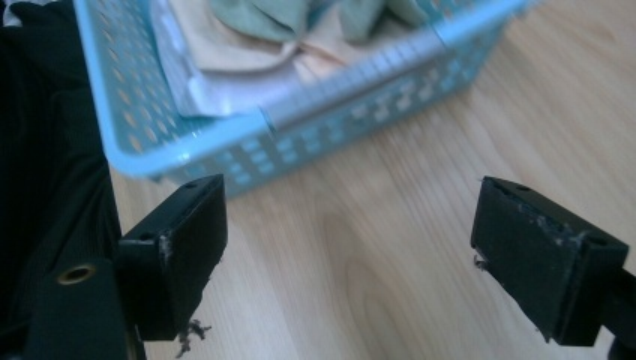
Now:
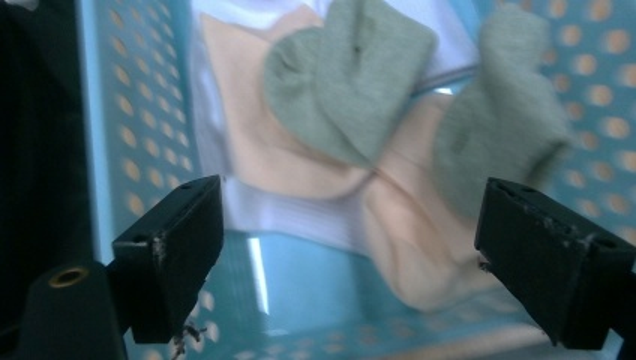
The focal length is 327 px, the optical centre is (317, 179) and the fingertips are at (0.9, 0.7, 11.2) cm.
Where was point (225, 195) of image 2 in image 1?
[190, 90]
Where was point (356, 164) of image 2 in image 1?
[286, 38]
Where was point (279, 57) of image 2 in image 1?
out of view
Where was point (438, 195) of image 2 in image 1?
[347, 42]
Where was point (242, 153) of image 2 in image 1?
[197, 46]
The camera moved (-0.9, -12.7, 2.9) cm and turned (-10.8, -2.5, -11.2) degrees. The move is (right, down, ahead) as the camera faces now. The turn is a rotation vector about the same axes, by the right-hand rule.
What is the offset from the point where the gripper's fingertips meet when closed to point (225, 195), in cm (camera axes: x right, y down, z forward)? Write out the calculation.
In image 1: (190, 90)
Lens distortion: small
Without the rotation = (190, 90) rotated by (10.8, 2.5, 11.2) degrees = (224, -2)
Disparity in y = -2 - 195 = -197 px
Pixels from centre = -2 - 179 = -181 px
Depth = (focal length · move down - pixels from centre · move ahead) / disparity = (327 · (-12.7) - (-181) · 2.9) / (-197) = (-4152.9 - (-524.9)) / (-197) = -3628 / (-197) = 18.4 cm
Right of the camera = (x - centre x) · depth / focal length = (225 - 317) · 18.4 / 327 = -5.2 cm
Down from the camera = (y - centre y) · depth / focal length = (195 - 179) · 18.4 / 327 = 0.9 cm
Offset = (right, down, depth) - fingertips = (-5.2, 0.9, 18.4) - (0.9, 0.7, 11.2) = (-6.1, 0.2, 7.2) cm
Between the fingers? no
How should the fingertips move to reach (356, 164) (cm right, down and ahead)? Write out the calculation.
In image 1: (286, 38)
Lens distortion: small
Without the rotation = (286, 38) rotated by (10.8, 2.5, 11.2) degrees = (335, -44)
Disparity in y = -44 - 164 = -208 px
Pixels from centre = -44 - 179 = -223 px
Depth = (focal length · move down - pixels from centre · move ahead) / disparity = (327 · (-12.7) - (-223) · 2.9) / (-208) = (-4152.9 - (-646.7)) / (-208) = -3506.2 / (-208) = 16.9 cm
Right of the camera = (x - centre x) · depth / focal length = (356 - 317) · 16.9 / 327 = 2.0 cm
Down from the camera = (y - centre y) · depth / focal length = (164 - 179) · 16.9 / 327 = -0.8 cm
Offset = (right, down, depth) - fingertips = (2.0, -0.8, 16.9) - (0.9, 0.7, 11.2) = (1.1, -1.5, 5.7) cm
Between the fingers? no
